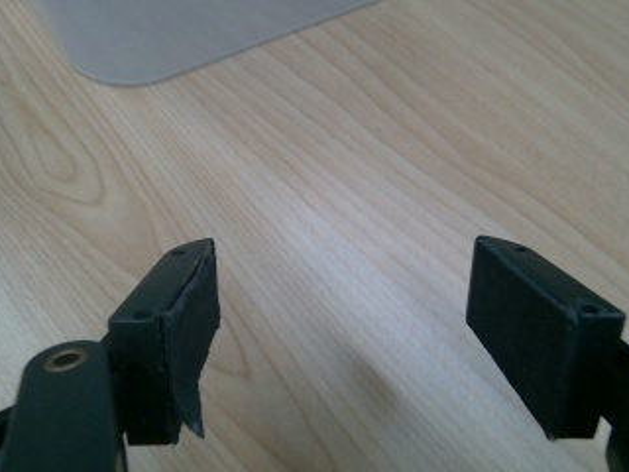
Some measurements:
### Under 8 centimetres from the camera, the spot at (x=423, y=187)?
no

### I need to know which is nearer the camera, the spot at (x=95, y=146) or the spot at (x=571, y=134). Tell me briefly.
Looks like the spot at (x=95, y=146).

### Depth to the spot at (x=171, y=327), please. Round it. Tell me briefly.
7 centimetres.

